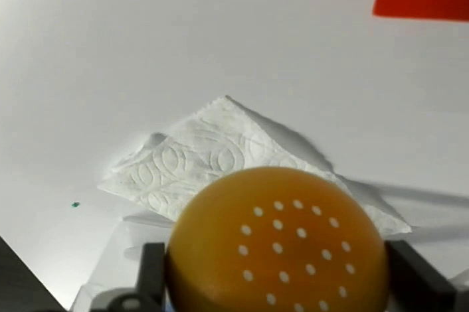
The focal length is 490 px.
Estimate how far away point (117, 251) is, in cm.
42.3
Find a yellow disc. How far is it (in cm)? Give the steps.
Position in the image: (278, 273)
Endpoints: (167, 271), (387, 265)
Size in the image = sqrt((387 - 167)^2 + (271 - 265)^2) = 220 px
True size ≈ 6.5 cm
Distance from the camera = focal length * true size / size in the image = 490 * 6.5 / 220 = 14.5 cm
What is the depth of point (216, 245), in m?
0.138
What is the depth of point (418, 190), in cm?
29.8
